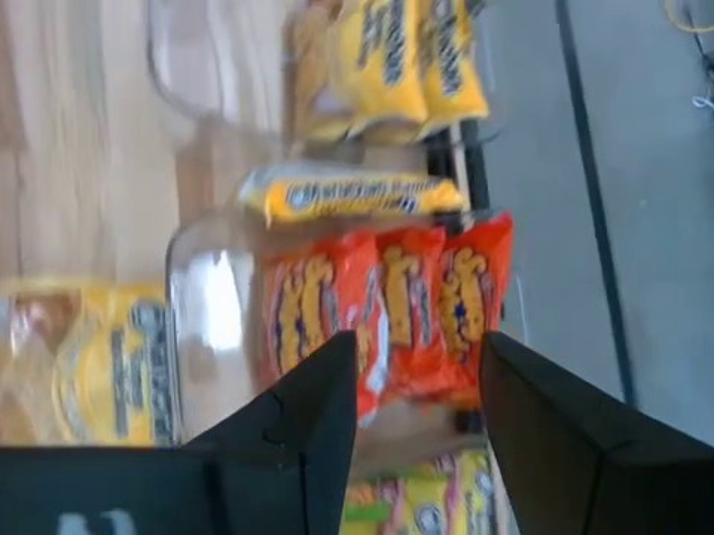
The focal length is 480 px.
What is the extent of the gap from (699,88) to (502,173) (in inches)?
53.03

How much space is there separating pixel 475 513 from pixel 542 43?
180.1 cm

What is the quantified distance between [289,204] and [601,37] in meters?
2.097

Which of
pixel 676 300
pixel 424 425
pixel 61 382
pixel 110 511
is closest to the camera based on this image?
pixel 110 511

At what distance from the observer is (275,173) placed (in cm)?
29.6

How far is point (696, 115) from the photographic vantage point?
6.913 ft

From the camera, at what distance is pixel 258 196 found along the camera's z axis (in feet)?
0.940

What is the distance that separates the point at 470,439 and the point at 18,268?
1.209 ft

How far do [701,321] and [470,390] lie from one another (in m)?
2.084

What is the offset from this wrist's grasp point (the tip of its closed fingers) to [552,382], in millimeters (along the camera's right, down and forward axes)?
(17, -1, -32)

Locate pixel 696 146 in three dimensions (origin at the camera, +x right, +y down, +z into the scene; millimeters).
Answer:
(1529, -546, 2079)

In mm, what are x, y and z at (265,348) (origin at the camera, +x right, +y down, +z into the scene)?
(-64, 57, 340)

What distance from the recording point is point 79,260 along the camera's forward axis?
0.333 metres

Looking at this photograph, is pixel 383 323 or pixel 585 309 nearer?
pixel 383 323

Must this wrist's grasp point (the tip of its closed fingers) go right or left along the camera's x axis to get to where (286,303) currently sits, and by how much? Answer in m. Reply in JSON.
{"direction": "left", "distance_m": 0.062}

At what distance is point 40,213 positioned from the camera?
327mm

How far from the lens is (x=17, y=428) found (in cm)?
27.7

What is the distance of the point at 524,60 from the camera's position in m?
1.685

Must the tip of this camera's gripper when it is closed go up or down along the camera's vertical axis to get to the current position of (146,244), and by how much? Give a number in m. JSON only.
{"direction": "up", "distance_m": 0.036}

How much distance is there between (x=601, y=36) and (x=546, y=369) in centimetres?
225.3

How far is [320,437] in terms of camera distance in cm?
6.7

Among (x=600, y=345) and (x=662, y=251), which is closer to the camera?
(x=600, y=345)

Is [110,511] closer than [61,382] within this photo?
Yes

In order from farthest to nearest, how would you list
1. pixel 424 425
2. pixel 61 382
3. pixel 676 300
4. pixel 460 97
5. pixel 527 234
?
pixel 676 300 → pixel 527 234 → pixel 424 425 → pixel 460 97 → pixel 61 382

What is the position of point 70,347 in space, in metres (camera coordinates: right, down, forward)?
(-0.170, 0.047, 0.289)

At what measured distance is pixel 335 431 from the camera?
0.255 feet

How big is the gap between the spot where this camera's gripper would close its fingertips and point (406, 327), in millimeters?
250
